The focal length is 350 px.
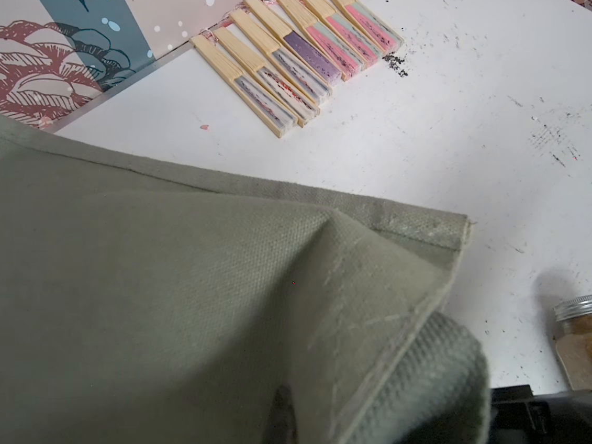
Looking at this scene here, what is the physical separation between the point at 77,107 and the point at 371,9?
448mm

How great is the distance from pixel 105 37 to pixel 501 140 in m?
0.519

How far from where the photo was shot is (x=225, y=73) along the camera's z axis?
1.517ft

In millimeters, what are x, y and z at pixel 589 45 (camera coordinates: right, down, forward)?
(408, -231, 476)

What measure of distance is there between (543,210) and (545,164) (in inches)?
2.34

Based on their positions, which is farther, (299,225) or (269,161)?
(269,161)

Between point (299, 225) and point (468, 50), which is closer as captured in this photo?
point (299, 225)

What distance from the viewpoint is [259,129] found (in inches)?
17.15

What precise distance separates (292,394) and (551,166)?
0.447m

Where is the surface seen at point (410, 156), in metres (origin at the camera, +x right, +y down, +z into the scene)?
(0.136, -0.073, 0.413)

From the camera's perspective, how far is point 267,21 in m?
0.501

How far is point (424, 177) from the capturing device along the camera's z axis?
0.402 metres

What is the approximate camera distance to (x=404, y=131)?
1.404 ft

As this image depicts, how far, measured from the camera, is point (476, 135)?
0.423 meters

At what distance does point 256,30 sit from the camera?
49.3 cm

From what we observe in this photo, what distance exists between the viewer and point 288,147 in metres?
0.424

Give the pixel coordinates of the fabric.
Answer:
(69, 300)
